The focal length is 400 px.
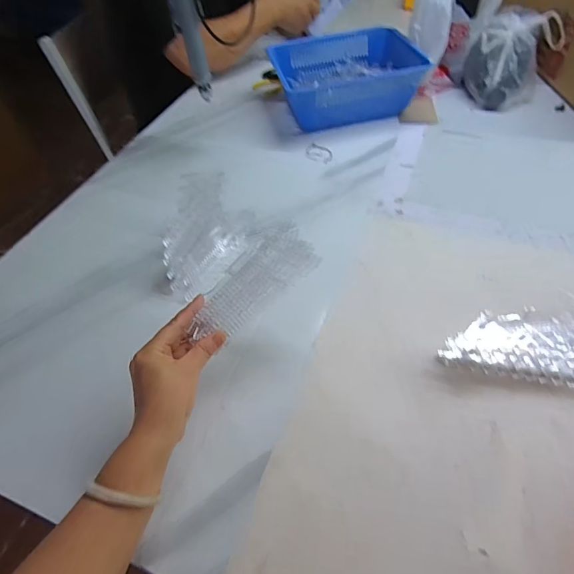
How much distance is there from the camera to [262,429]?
1.514ft

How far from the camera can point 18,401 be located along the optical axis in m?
0.492

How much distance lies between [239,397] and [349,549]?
191 mm

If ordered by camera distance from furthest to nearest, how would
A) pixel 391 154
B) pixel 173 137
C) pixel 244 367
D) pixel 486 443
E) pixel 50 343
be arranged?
pixel 173 137 > pixel 391 154 > pixel 50 343 > pixel 244 367 > pixel 486 443

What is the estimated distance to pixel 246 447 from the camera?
1.484 feet

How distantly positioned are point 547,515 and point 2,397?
61.7cm

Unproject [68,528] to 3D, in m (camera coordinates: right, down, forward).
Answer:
(-0.178, 0.197, 0.323)

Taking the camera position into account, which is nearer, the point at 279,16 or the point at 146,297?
the point at 146,297

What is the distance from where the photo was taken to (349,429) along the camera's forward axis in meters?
0.434

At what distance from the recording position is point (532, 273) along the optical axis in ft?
1.772

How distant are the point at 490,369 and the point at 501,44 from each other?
2.281 feet

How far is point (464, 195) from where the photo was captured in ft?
2.198

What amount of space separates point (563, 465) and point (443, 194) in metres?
0.435

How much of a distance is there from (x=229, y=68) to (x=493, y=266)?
0.804m

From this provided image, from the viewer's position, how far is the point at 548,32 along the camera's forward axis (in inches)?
31.63

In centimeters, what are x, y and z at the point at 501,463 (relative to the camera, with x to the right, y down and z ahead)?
(21.8, 17.9, 40.4)

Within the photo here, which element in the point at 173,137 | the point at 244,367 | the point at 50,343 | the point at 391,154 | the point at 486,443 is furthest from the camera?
the point at 173,137

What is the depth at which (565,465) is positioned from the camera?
15.69 inches

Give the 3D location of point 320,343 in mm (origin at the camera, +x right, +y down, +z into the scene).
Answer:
(43, 71, 503)

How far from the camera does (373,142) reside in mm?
781

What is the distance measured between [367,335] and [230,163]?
16.94 inches

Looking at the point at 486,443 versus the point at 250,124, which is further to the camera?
the point at 250,124

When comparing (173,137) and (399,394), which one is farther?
(173,137)
